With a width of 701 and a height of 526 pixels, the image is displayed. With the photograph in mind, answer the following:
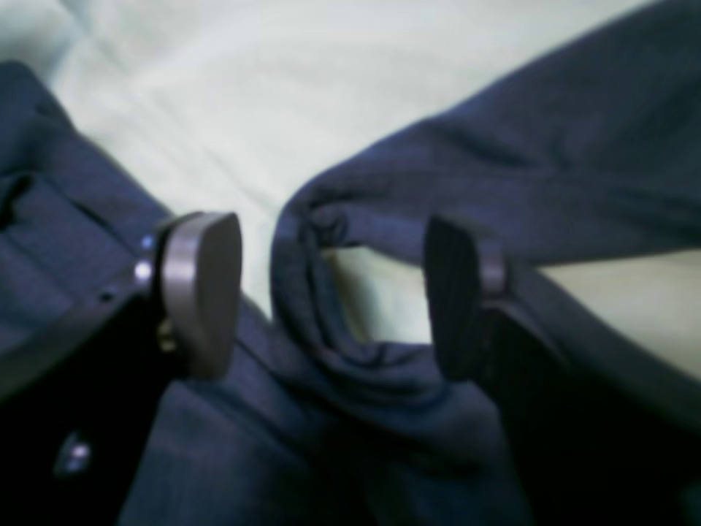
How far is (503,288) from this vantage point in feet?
0.258

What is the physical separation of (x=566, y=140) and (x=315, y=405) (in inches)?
5.10

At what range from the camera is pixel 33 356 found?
0.188 feet

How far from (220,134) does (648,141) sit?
16.4 centimetres

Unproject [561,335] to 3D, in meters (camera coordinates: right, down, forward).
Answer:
(0.034, 0.012, 0.066)

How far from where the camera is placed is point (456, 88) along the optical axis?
157 millimetres

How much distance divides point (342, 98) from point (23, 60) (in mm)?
175

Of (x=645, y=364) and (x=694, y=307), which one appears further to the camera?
(x=694, y=307)

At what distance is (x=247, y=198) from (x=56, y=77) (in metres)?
0.127

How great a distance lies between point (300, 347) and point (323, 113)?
3.77 inches

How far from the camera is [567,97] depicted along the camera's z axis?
0.150 meters

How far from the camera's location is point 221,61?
0.178 metres

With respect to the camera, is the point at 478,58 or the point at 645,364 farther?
the point at 478,58

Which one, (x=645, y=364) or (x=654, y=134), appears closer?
(x=645, y=364)

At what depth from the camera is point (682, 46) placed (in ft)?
0.475

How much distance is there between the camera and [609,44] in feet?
0.488

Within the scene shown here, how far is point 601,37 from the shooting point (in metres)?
0.149

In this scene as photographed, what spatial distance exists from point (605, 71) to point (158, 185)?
0.599 ft

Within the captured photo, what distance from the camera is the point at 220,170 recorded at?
0.562 ft

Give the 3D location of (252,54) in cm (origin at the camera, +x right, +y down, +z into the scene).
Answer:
(-4.4, -9.3, 17.5)

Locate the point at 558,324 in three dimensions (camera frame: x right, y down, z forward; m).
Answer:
(0.034, 0.010, 0.069)
